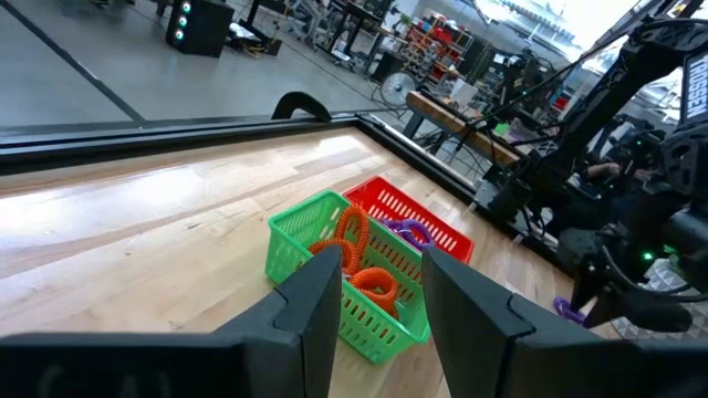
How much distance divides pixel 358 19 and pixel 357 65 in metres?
0.46

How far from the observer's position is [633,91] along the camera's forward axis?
57.1cm

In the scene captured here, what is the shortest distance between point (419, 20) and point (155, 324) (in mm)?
3859

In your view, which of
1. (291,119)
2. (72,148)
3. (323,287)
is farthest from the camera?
(291,119)

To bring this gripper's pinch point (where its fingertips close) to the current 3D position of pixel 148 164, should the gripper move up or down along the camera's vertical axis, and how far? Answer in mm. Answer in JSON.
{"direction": "up", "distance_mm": 58}

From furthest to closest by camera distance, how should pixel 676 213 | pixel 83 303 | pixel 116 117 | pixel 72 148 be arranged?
pixel 116 117 > pixel 676 213 > pixel 72 148 > pixel 83 303

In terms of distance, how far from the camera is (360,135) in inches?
31.23

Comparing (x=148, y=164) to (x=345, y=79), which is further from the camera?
(x=345, y=79)

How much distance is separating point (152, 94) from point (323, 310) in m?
2.49

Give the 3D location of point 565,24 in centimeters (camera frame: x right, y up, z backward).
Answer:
(201.4, 171.6, -341.8)

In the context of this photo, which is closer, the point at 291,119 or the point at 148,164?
the point at 148,164

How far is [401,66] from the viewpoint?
12.006 ft

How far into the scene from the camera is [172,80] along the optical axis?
243.0 centimetres

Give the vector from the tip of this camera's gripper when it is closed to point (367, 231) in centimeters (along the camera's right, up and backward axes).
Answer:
(0.0, -0.8, -23.0)

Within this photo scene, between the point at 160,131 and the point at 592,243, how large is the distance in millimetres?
545

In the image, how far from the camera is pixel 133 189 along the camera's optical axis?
0.32 metres

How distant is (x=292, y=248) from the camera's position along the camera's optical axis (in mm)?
275

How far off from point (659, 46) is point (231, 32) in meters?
3.61

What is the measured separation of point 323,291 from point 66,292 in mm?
231

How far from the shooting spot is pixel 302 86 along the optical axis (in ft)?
12.20

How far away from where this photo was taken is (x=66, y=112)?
5.505 feet

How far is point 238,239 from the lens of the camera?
335 mm

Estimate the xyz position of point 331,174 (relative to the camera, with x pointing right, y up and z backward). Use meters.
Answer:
(-0.040, 0.044, -0.554)

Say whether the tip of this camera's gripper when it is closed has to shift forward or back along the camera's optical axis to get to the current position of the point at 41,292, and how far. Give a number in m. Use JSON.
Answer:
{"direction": "forward", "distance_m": 0.104}

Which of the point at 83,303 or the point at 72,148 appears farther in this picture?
the point at 72,148

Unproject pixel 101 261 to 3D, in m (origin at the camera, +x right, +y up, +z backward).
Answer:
(-0.179, -0.041, -0.248)

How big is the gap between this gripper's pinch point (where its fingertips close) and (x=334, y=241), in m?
0.23
